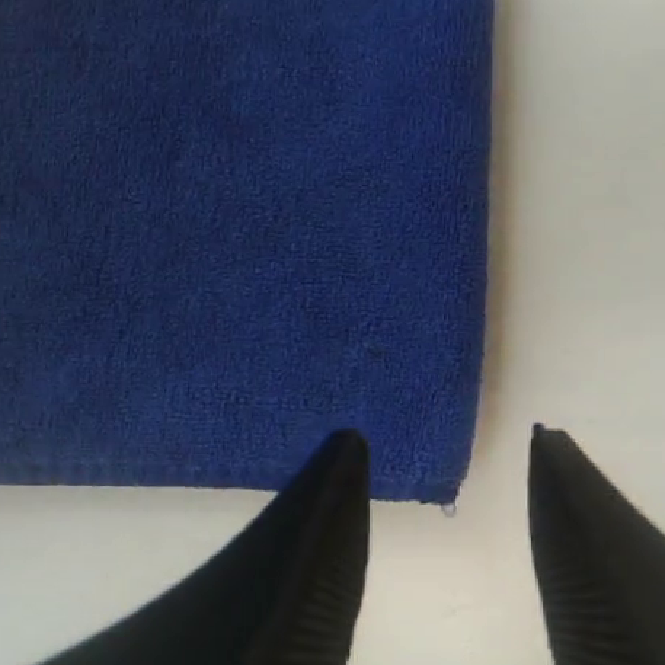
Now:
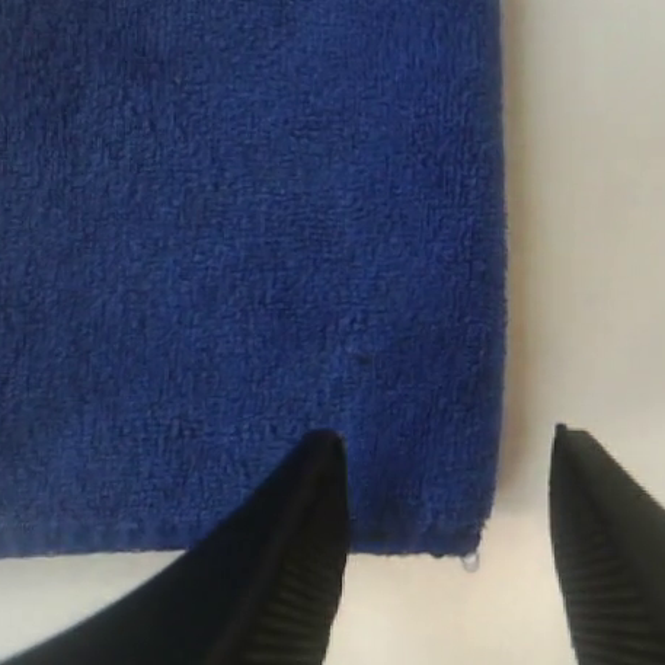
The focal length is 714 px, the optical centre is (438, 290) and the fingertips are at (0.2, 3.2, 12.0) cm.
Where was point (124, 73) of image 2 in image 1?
[214, 132]
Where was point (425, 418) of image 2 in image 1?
[419, 400]
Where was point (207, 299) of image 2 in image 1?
[262, 301]
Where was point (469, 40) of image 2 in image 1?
[466, 123]
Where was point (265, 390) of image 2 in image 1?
[301, 372]
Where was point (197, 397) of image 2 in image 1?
[250, 374]
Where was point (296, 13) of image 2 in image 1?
[341, 96]
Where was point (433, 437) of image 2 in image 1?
[424, 414]
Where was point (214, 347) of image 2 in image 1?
[265, 337]
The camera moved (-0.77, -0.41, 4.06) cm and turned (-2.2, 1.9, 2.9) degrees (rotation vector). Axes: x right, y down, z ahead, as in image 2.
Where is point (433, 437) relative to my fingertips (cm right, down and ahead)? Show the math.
Match in image 1: (424, 414)
Lens distortion: small
With the camera's turn undone = (424, 414) rotated by (2.2, -1.9, -2.9) degrees = (406, 387)
Parallax in y = 387 - 437 = -50 px
Pixels from centre = 387 - 290 = 97 px
Depth = (focal length × move down - pixels from centre × move ahead) / parallax = (714 × (-0.41) - 97 × 4.06) / (-50) = (-292.74 - 393.82) / (-50) = -686.56 / (-50) = 13.7 cm
Right of the camera = (x - centre x) × depth / focal length = (433 - 438) × 13.7 / 714 = -0.1 cm
Down from the camera = (y - centre y) × depth / focal length = (437 - 290) × 13.7 / 714 = 2.8 cm
From the fingertips = (right, down, depth) - fingertips = (-0.1, 2.8, 13.7) - (0.2, 3.2, 12.0) = (-0.3, -0.4, 1.7) cm
Would closing now pinch that exact spot? no
